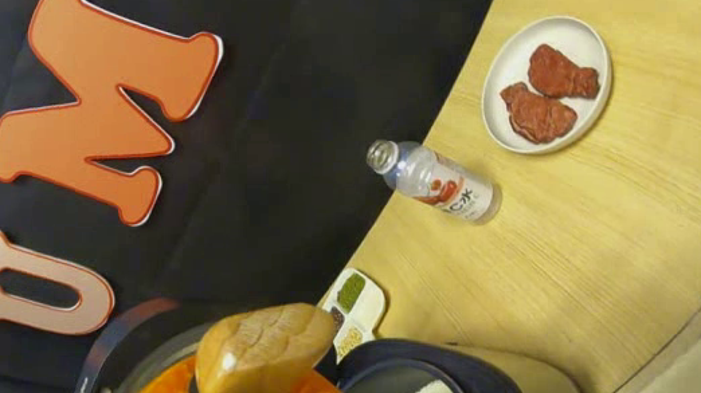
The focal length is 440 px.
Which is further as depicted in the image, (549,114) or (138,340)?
(549,114)

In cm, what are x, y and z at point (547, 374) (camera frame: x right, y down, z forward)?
(18.7, 17.8, 32.7)

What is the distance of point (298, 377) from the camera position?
107 millimetres

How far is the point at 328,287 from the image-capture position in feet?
2.846

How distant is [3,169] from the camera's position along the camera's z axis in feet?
1.740

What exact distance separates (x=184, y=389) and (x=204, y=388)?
1.4 centimetres

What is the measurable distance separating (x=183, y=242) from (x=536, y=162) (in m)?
0.582

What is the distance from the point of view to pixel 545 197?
48.6cm

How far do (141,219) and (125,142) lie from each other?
0.160m

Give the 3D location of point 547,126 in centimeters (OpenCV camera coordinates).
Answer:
(25.0, -8.9, 49.3)

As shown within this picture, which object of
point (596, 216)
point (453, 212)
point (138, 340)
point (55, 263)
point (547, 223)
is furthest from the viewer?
point (55, 263)

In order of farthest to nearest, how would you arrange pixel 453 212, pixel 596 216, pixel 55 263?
1. pixel 55 263
2. pixel 453 212
3. pixel 596 216

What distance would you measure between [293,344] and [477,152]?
1.859 ft

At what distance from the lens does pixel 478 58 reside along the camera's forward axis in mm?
668

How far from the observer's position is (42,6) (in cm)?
43.9

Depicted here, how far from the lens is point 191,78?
1.891ft

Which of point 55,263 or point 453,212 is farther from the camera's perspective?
point 55,263

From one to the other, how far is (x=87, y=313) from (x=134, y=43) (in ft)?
2.022

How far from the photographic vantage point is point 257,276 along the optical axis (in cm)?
80.0

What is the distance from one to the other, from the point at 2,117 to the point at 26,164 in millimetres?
98

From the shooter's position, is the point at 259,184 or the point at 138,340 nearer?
the point at 138,340

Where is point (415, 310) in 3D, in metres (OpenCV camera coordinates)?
(0.103, 0.189, 0.617)

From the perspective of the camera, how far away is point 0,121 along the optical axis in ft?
1.617
